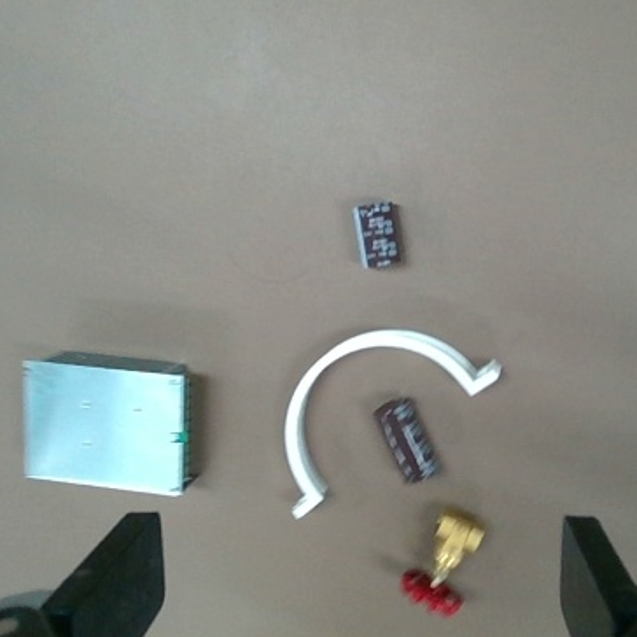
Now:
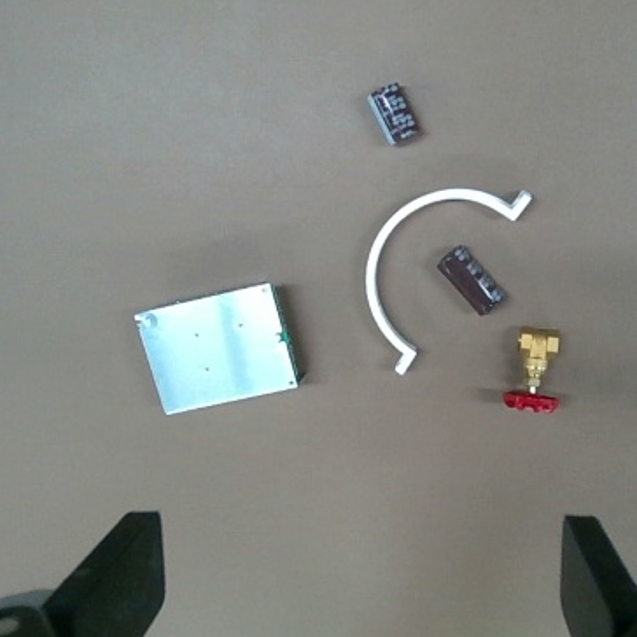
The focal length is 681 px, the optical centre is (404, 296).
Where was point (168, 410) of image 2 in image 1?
[30, 473]
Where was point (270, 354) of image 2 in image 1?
[159, 451]
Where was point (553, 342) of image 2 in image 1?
[476, 536]
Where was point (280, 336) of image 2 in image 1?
[177, 436]
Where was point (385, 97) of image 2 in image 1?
[373, 216]
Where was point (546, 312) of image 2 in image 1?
[479, 498]
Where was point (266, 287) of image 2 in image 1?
[178, 379]
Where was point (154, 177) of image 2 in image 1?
[98, 214]
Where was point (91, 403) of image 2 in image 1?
out of view
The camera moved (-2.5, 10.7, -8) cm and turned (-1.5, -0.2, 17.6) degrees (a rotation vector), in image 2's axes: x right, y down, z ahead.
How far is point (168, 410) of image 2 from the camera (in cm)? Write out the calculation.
In image 1: (30, 473)
Lens distortion: small
Corrected for the turn = (30, 473) rotated by (1.5, 0.2, -17.6) degrees = (104, 557)
Disparity in y = 557 - 410 = 147 px
Pixels from centre = 557 - 296 = 261 px
Depth = (focal length × move down - pixels from centre × move ahead) / disparity = (681 × 10.7 - 261 × (-8)) / 147 = (7286.7 - (-2088)) / 147 = 9374.7 / 147 = 63.8 cm
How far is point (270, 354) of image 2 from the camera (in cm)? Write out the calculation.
In image 1: (159, 451)
Lens distortion: small
Corrected for the turn = (159, 451) rotated by (1.5, 0.2, -17.6) degrees = (218, 498)
Disparity in y = 498 - 354 = 144 px
Pixels from centre = 498 - 296 = 202 px
Depth = (focal length × move down - pixels from centre × move ahead) / disparity = (681 × 10.7 - 202 × (-8)) / 144 = (7286.7 - (-1616)) / 144 = 8902.7 / 144 = 61.8 cm
